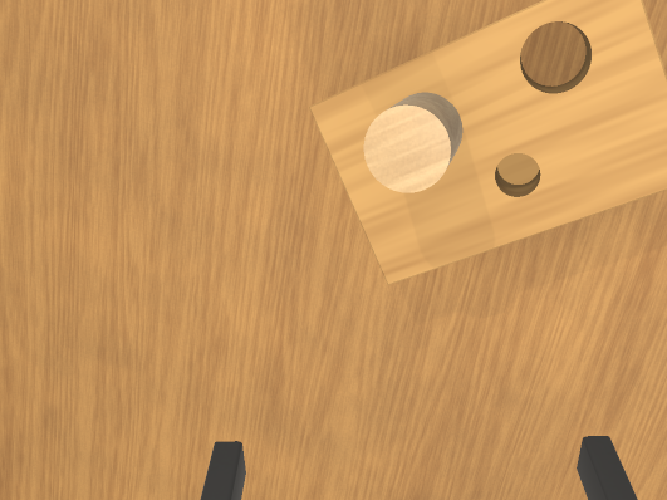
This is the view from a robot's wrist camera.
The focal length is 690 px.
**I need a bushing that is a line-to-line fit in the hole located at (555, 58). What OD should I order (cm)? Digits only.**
2

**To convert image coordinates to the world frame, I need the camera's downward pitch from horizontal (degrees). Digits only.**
66

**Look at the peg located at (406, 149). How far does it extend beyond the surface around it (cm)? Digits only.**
3

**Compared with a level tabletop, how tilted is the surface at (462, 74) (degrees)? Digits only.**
0

